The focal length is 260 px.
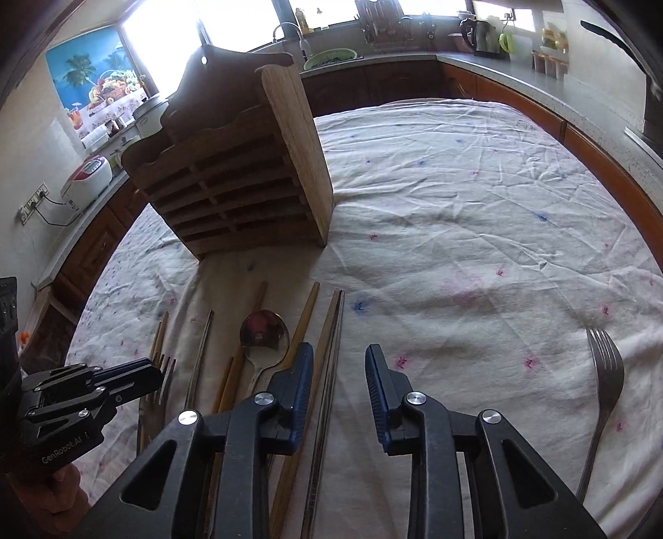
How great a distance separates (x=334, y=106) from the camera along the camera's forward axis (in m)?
1.054

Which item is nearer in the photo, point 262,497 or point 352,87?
point 262,497

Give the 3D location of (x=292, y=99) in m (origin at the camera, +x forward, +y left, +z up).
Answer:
(0.135, 0.029, 0.123)

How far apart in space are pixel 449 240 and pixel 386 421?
0.140 m

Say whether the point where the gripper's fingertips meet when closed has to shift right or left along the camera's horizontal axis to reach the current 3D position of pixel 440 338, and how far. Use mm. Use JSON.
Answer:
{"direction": "right", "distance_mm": 57}

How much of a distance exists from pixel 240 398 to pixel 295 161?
0.152 metres

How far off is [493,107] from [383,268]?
427 mm

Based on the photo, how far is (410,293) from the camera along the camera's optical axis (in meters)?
0.155

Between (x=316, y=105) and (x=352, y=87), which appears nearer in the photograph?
(x=352, y=87)

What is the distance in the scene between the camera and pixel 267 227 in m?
0.191

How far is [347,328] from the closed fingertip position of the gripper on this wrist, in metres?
0.026

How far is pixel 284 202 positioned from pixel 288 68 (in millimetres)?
100

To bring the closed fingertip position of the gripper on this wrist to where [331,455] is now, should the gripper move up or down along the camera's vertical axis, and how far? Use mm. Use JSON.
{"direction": "down", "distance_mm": 51}

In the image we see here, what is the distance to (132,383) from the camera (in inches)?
4.66

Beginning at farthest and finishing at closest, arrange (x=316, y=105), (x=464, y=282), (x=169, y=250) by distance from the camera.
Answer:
(x=316, y=105), (x=169, y=250), (x=464, y=282)

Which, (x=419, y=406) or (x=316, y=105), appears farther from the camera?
(x=316, y=105)

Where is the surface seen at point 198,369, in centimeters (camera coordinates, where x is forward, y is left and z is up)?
(15.8, 10.0, -6.1)

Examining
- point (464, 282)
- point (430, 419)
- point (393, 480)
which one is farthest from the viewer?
point (464, 282)

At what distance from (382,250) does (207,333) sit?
0.146 metres

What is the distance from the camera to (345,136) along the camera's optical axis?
1.073 ft

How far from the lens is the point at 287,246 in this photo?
208 millimetres

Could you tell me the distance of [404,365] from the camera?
13.0 cm

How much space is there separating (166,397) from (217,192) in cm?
16.1

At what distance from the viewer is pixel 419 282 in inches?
6.21

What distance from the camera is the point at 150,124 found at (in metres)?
1.060

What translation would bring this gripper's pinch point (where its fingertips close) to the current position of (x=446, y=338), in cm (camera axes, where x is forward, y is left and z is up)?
(0.2, -6.0, 0.7)

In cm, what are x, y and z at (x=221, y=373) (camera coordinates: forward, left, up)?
(15.3, 7.8, -6.0)
